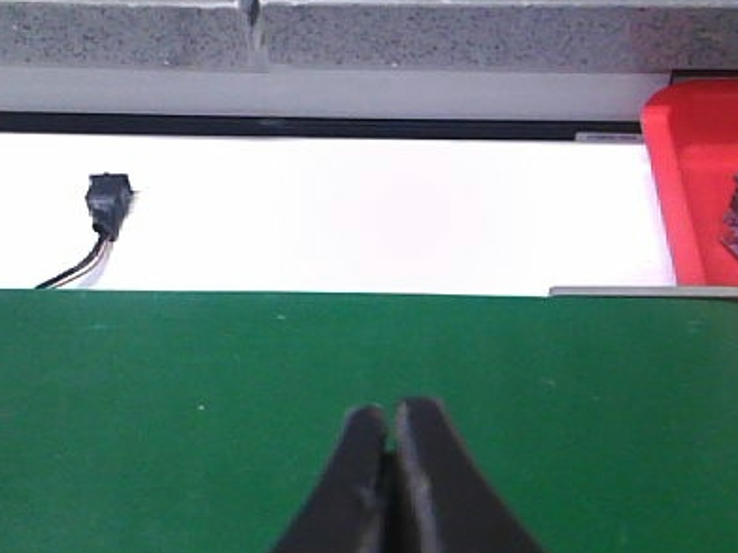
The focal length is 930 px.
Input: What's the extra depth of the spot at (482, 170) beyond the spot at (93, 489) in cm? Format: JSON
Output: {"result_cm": 19.3}
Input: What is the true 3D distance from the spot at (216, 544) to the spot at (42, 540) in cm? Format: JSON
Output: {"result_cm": 5.6}
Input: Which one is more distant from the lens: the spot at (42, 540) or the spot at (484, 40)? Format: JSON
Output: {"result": "spot at (484, 40)"}
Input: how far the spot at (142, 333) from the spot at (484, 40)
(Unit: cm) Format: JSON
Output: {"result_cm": 22.9}
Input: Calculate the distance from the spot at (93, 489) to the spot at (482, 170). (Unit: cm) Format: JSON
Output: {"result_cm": 27.9}
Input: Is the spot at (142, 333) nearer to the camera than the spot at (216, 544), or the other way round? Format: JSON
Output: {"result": "spot at (216, 544)"}
